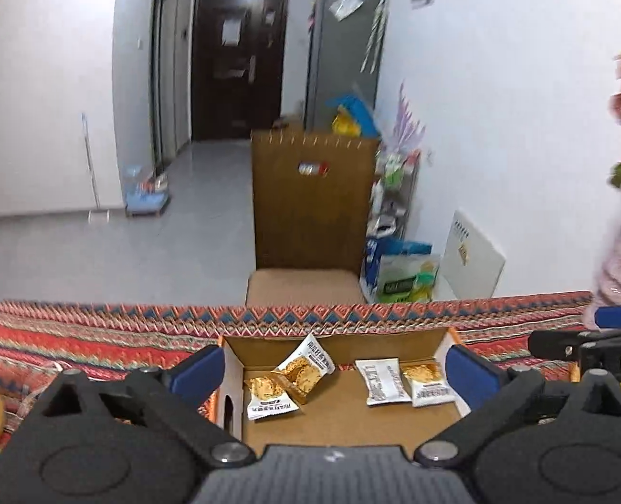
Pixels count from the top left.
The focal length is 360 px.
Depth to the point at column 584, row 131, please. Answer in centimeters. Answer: From where the picture was taken, the point at column 584, row 131 is about 72 centimeters away.
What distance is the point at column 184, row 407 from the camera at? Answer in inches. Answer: From the lens, the point at column 184, row 407 is about 3 inches away.
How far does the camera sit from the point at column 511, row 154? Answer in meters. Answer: The point at column 511, row 154 has a depth from the camera of 1.09 meters.
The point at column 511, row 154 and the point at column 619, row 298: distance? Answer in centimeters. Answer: The straight-line distance between the point at column 511, row 154 and the point at column 619, row 298 is 75 centimeters.
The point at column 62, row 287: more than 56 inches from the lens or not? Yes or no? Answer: Yes
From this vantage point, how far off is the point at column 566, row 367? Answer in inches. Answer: The z-distance from the camera to the point at column 566, row 367 is 19 inches.
